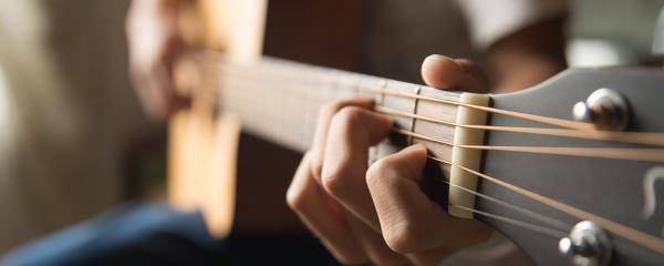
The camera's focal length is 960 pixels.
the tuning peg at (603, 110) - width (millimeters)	12
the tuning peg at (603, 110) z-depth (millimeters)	271
